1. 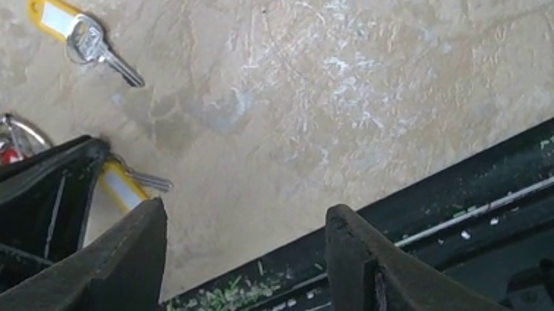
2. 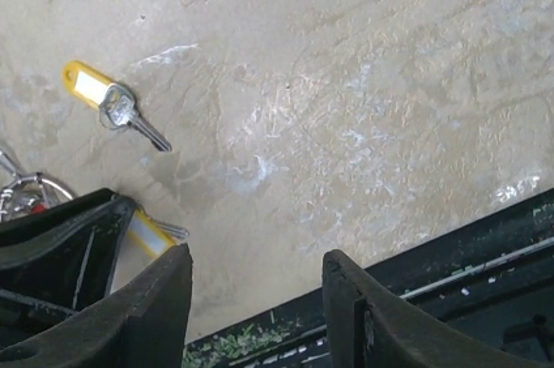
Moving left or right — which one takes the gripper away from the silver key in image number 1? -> right
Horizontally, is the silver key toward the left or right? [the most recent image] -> left
